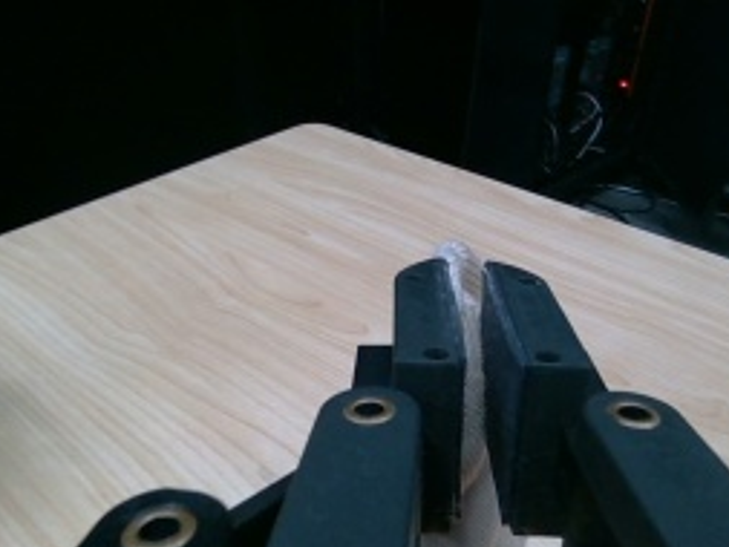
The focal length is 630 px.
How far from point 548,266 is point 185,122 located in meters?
1.043

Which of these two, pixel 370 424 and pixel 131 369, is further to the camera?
pixel 131 369

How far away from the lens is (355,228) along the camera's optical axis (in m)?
0.499

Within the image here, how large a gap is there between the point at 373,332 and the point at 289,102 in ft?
4.023

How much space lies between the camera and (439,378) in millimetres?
77

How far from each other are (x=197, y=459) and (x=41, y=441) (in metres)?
0.082

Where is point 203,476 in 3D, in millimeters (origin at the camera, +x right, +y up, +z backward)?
(-76, -97, -302)

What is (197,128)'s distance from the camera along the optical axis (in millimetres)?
1345

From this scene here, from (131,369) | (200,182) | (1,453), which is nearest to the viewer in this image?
(1,453)

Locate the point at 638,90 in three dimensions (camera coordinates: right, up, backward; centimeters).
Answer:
(83.4, 55.8, -185.9)

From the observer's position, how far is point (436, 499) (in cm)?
8.0

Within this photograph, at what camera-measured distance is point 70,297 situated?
1.413 ft

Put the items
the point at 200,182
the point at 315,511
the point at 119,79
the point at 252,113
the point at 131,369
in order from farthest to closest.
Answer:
1. the point at 252,113
2. the point at 119,79
3. the point at 200,182
4. the point at 131,369
5. the point at 315,511

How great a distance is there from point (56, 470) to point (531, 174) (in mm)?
1539

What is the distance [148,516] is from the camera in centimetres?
6.0

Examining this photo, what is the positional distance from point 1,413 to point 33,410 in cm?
1.6

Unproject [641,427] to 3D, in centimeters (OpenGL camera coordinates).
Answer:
(3.0, -1.7, -6.6)

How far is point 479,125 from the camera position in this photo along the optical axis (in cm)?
154.4

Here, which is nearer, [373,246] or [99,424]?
[99,424]

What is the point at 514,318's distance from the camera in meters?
0.087

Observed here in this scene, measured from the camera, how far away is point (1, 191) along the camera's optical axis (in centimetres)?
107.6

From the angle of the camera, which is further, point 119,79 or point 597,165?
point 597,165

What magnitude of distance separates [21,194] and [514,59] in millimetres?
1067
